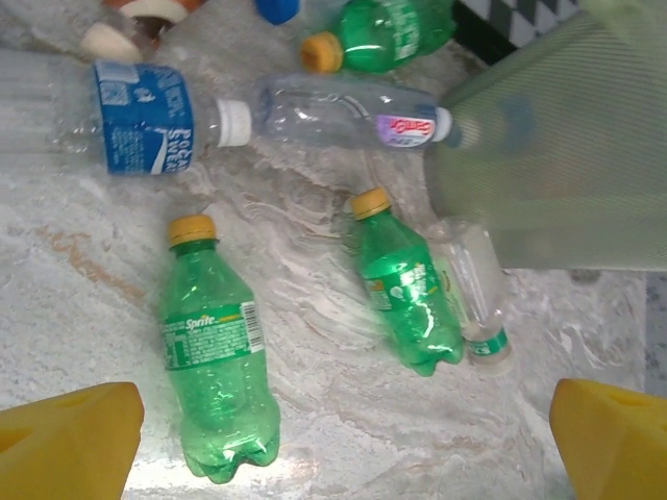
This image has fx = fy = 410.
> To drag a cursor across this photo from the green cap located at <488, 344> to the green Sprite bottle located at <214, 365>, which way would you move the mouse, right or left?
A: right
B: left
B
> In standard image coordinates, is the x value of the green Sprite bottle located at <214, 365> less than half the image width?
A: no
B: yes
B
> Would lifting the green cap located at <488, 344> straight up in the picture leave it on the right side of the image?
A: yes
B: no
A
> If the green Sprite bottle located at <214, 365> gets picked up only if it is not farther from the camera than the green cap located at <488, 344>, does the green Sprite bottle located at <214, 365> get picked up?
A: no
B: yes
B
